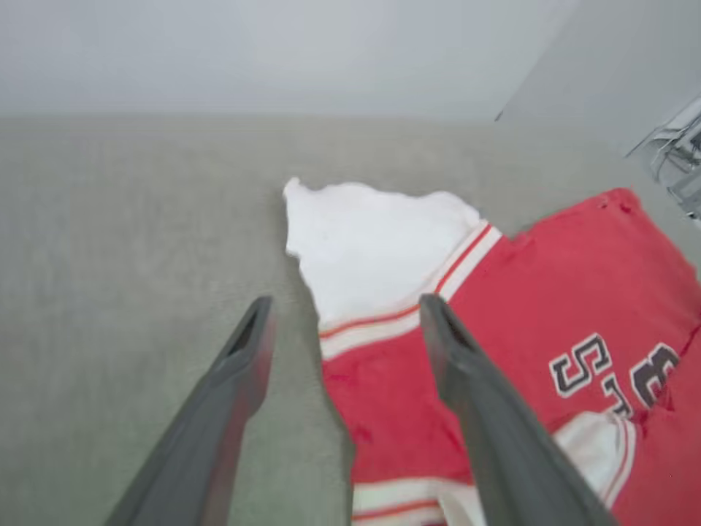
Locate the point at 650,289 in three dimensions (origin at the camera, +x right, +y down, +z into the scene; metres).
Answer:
(0.279, 0.025, 0.331)

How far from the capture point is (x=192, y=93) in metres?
0.382

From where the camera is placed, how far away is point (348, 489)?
0.573 ft

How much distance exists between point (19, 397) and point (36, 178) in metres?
0.141

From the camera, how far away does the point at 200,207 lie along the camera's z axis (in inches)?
10.12

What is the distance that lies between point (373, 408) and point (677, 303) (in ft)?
1.076

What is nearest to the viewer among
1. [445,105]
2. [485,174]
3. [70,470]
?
[70,470]

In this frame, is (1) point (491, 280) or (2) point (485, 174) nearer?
(1) point (491, 280)

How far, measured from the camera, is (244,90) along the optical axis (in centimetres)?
40.3

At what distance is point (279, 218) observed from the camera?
10.57 inches

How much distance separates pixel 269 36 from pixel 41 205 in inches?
10.73

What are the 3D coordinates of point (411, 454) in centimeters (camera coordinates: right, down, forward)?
(3.1, 9.8, 18.8)

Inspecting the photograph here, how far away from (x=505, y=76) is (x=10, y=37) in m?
0.600

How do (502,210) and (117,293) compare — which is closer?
(117,293)

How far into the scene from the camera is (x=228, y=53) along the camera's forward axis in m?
0.365

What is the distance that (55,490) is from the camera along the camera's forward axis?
146mm

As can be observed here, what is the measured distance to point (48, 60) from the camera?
0.305 m

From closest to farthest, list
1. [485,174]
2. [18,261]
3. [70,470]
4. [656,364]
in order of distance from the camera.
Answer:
1. [70,470]
2. [18,261]
3. [656,364]
4. [485,174]

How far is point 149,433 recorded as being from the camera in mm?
166

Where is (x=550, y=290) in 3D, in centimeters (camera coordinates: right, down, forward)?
(16.2, 2.2, 29.3)

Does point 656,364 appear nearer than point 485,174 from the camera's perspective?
Yes

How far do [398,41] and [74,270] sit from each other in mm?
420

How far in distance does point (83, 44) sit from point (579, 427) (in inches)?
19.35
